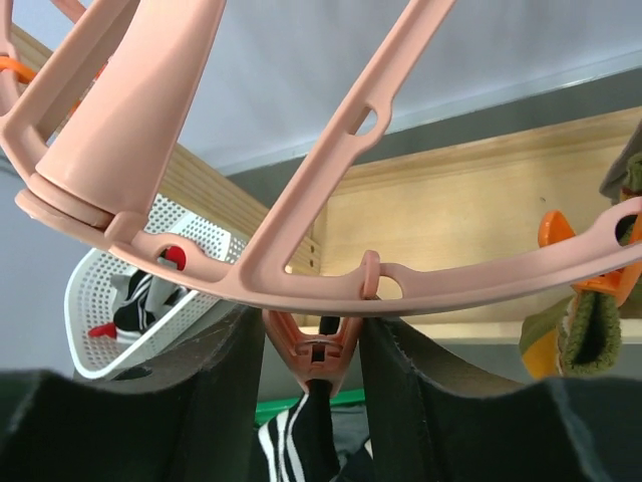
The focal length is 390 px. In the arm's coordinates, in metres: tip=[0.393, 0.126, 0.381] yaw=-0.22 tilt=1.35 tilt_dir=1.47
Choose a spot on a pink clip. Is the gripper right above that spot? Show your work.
Pink clip: pixel (297, 346)
Where the gripper would land: (311, 297)
Offset right in the image ≈ -0.002 m
Offset up in the image ≈ -0.020 m
Image right, in the arm's axes = (cos(yaw), sin(yaw)) = (cos(-0.22), sin(-0.22)) = (0.976, -0.218)
Image up, in the arm's axes = (-sin(yaw), cos(yaw)) = (0.218, 0.976)
Move = offset right · image right + offset up · image up = -0.002 · (0.976, -0.218) + (-0.020) · (0.218, 0.976) = (-0.006, -0.019) m
New position = tip + move = (0.393, 0.126) + (-0.006, -0.019) = (0.387, 0.107) m
Length of the move = √((-0.006)² + (-0.019)²) = 0.01992 m
Lined up (within 0.02 m)? 0.01992 < 0.02, so yes
